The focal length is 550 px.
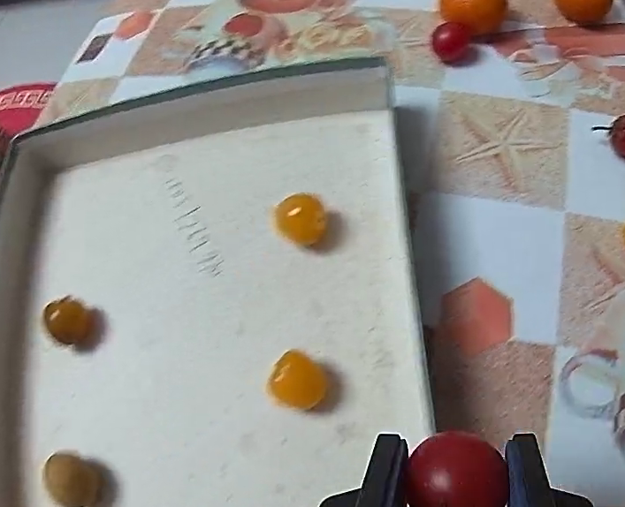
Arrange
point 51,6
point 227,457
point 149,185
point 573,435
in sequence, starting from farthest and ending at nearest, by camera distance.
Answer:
point 51,6, point 149,185, point 227,457, point 573,435

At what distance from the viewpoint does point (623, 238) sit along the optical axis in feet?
0.681

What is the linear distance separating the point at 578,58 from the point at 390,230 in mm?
150

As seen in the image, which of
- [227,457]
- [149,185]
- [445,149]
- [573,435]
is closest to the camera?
[573,435]

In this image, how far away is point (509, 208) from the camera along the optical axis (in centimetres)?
23.1

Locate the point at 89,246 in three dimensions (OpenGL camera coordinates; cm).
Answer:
(-11.6, 0.6, -26.5)

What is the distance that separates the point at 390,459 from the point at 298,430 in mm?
106

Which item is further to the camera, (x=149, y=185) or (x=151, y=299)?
(x=149, y=185)

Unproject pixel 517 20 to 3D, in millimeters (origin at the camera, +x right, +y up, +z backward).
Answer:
(111, 139, -282)

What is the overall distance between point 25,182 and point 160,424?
162 mm

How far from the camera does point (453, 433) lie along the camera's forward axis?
0.109 meters

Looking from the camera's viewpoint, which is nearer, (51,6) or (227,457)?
(227,457)

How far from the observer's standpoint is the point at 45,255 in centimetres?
27.0

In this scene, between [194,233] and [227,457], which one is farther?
[194,233]

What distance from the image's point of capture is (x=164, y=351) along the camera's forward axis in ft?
0.756

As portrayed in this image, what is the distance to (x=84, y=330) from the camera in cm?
23.6

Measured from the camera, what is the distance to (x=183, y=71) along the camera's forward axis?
311 mm

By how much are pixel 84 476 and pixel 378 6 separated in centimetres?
29.0

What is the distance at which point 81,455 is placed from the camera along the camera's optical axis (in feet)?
0.715

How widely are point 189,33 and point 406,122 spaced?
0.163 metres

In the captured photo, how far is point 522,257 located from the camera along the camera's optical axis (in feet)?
0.722

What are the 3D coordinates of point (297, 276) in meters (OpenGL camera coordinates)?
(-0.006, -0.009, -0.233)

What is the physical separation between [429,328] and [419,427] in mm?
42
